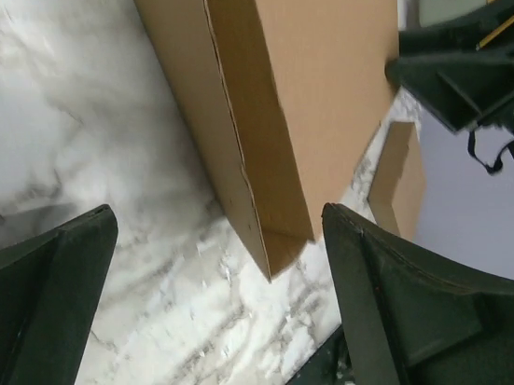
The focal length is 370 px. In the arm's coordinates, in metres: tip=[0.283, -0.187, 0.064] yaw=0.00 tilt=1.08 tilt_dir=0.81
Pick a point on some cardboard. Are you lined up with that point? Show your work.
Cardboard: at (273, 33)
Where the gripper would land, going straight down: (140, 192)
Gap right in the picture ≈ 0.016 m
Gap up in the picture ≈ 0.070 m
Picture right, in the arm's axes = (cos(yaw), sin(yaw)) = (cos(0.00), sin(0.00)) = (1.000, 0.000)
Picture up, in the arm's axes = (-sin(yaw), cos(yaw)) = (0.000, 1.000)
Move = gap right × picture right + gap up × picture up = 0.016 × (1.000, 0.000) + 0.070 × (0.000, 1.000) = (0.016, 0.070) m
Goal = tip + move = (0.283, -0.187) + (0.016, 0.070) = (0.299, -0.117) m
Distance to move = √(0.016² + 0.070²) = 0.072 m
Lined up (within 0.02 m)? 0.072 ≥ 0.02, so no
